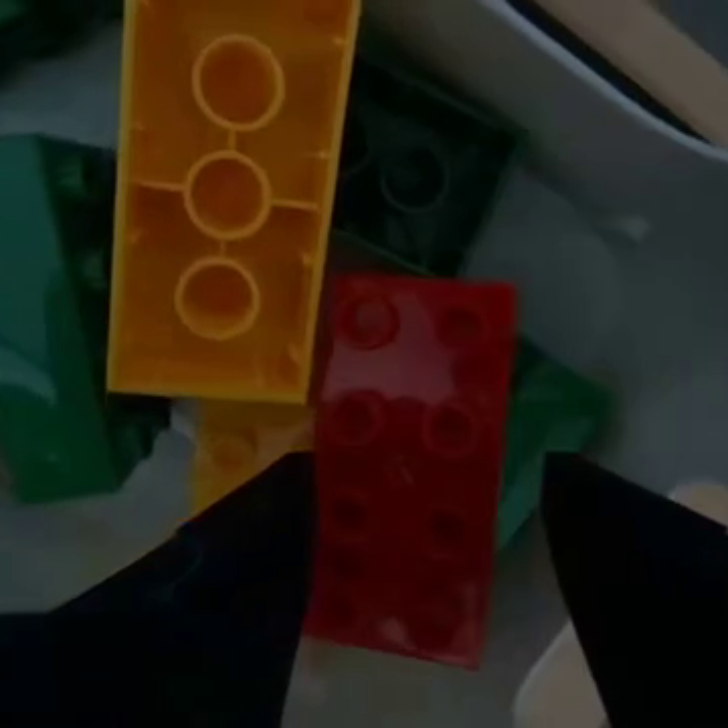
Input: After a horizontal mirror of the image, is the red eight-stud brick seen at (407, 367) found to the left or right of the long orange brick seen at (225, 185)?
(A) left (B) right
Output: A
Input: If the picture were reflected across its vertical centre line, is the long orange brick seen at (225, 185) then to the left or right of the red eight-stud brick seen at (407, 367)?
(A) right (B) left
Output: A
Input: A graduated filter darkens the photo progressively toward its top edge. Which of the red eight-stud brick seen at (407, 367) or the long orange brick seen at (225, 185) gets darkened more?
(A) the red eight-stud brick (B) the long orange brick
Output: B
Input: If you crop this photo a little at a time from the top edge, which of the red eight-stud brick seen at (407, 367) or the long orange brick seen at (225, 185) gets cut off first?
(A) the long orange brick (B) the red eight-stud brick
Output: A
